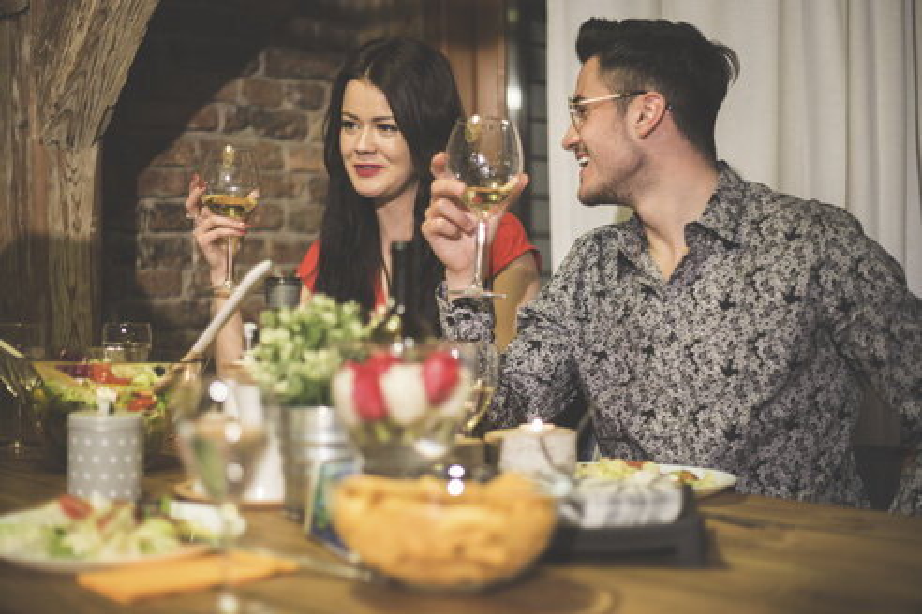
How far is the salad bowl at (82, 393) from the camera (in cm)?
139.7
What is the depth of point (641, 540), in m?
0.936
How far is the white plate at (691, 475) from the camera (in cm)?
127.7
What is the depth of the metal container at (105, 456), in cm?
115.8
